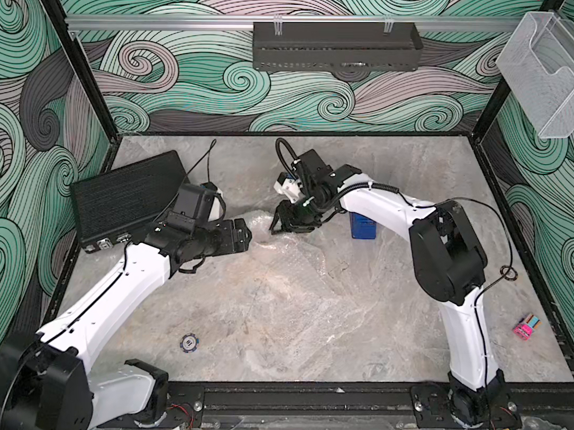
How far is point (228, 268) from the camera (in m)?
0.946
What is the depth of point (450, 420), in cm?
73.0
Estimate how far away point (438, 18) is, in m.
0.981
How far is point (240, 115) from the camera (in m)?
1.233
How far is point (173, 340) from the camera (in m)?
0.833
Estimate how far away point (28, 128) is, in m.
0.870
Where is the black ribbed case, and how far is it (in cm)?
(112, 208), 98.4 cm
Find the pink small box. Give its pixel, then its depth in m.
(523, 329), 0.823 m
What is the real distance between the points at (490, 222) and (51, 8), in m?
1.242
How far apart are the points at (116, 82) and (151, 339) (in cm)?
72.8
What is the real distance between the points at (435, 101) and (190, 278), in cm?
88.3
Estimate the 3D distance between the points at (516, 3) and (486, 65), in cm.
18.1
